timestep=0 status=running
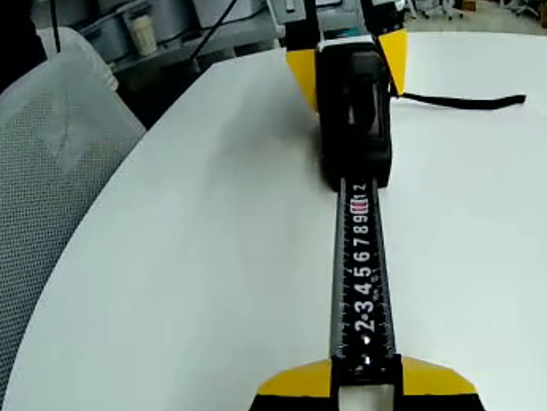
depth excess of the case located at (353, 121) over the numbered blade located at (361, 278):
4.1 cm.
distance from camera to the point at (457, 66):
34.4 cm.
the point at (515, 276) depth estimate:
13.3 cm.
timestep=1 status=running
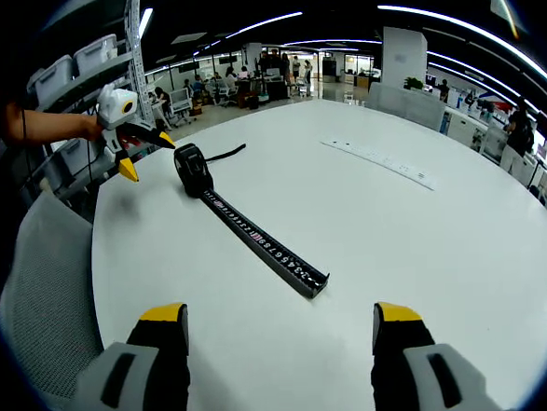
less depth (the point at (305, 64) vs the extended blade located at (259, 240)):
The extended blade located at (259, 240).
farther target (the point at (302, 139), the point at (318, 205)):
The point at (302, 139).
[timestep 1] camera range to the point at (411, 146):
46.3 cm.
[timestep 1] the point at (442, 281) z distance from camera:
16.3 cm.
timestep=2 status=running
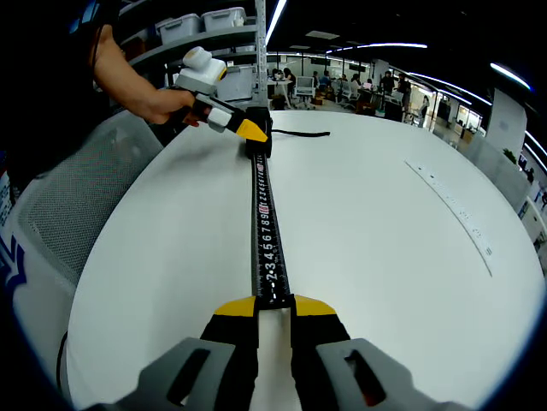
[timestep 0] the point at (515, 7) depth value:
329.2 cm.
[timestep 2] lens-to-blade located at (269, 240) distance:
16.0 cm.
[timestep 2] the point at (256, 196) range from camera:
20.8 cm.
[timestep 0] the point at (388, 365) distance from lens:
11.3 cm.
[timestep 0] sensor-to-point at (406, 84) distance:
32.4 cm.
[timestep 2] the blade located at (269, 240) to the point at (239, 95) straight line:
127.5 cm.
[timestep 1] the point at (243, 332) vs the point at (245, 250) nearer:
The point at (243, 332).
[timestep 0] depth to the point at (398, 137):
25.1 cm.
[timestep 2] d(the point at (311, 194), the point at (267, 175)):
6.6 cm.
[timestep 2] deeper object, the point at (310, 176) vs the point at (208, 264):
The point at (310, 176).
